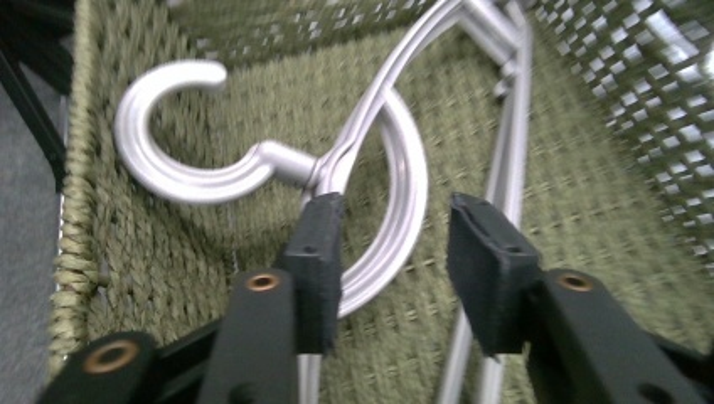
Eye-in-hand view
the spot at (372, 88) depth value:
185 millimetres
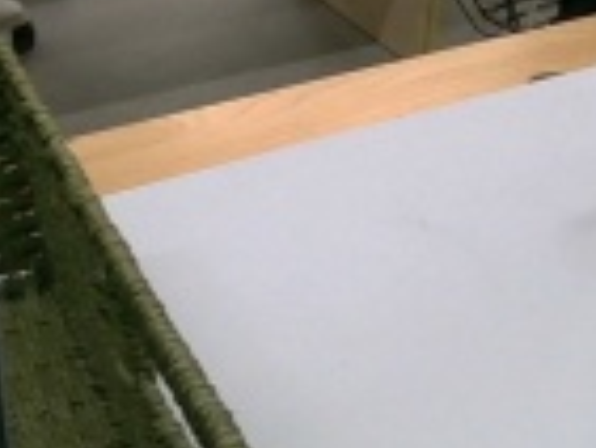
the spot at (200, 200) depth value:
467 millimetres
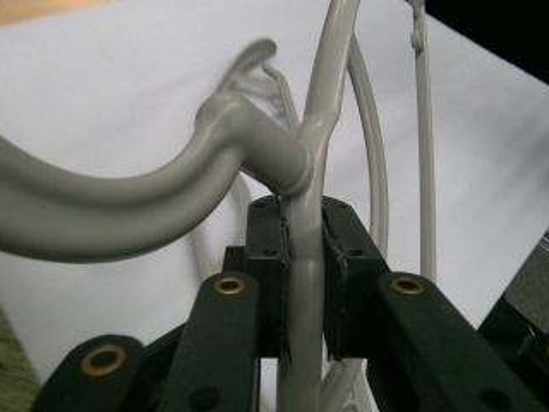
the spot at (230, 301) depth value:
66 millimetres
